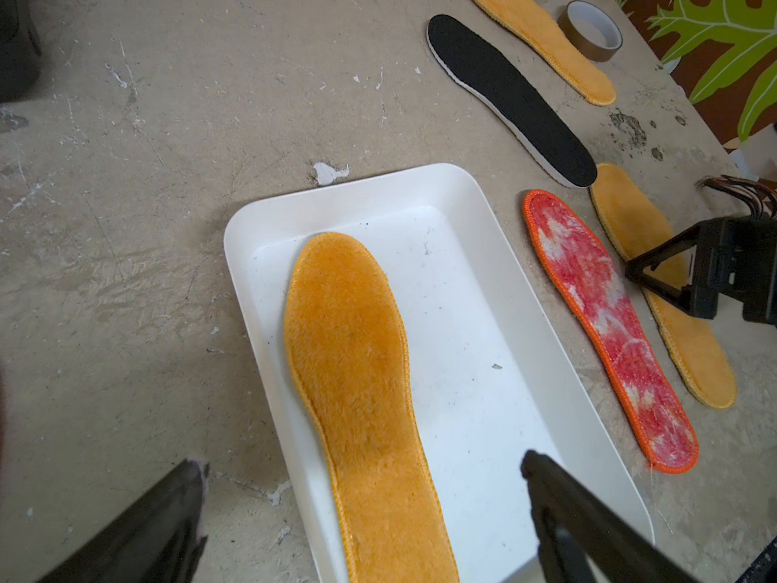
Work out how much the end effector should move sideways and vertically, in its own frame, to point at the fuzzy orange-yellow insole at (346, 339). 0.6 in left, 1.4 in down.
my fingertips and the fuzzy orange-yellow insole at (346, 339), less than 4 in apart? Nope.
